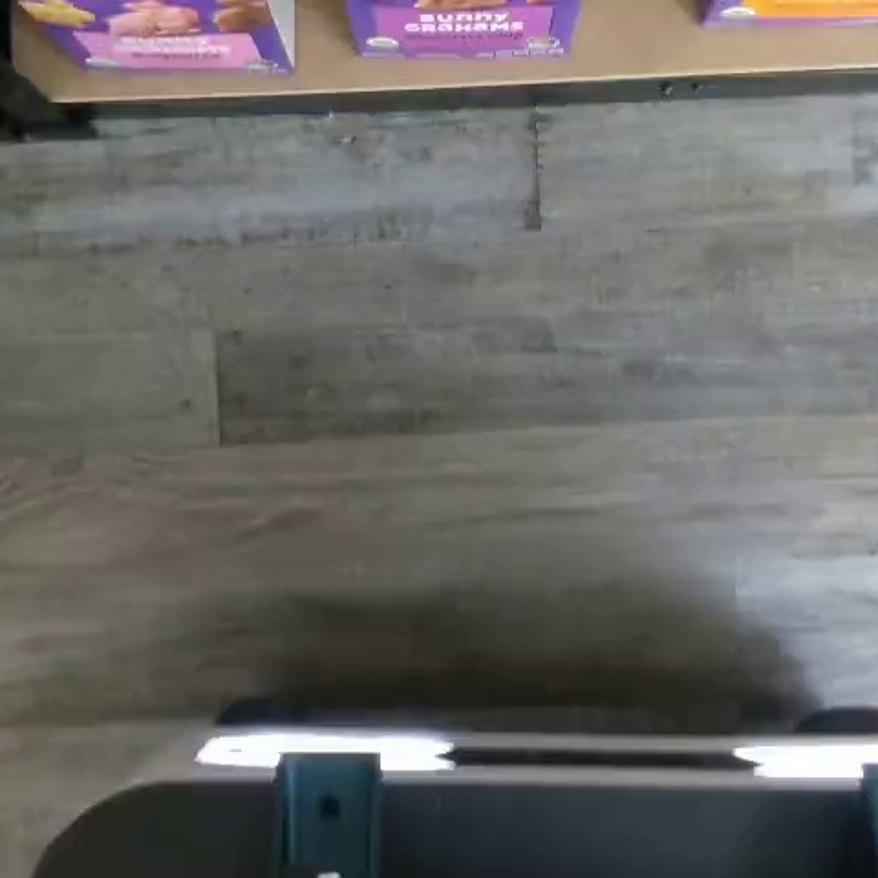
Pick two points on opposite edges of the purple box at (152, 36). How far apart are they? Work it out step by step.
Actual span ≈ 14.3 cm
Edge pixels: (53, 36), (293, 36)
Span in the image = 293 − 53 = 240 px
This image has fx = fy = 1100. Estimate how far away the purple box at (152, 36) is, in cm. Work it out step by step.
Depth = focal length × actual span / span in the image = 1100 × 14.3 / 240 = 65.5 cm
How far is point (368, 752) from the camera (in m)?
0.454
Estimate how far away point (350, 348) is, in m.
0.802
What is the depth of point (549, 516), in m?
0.792
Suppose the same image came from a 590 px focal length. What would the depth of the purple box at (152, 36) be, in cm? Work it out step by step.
Depth = focal length × actual span / span in the image = 590 × 14.3 / 240 = 35.2 cm
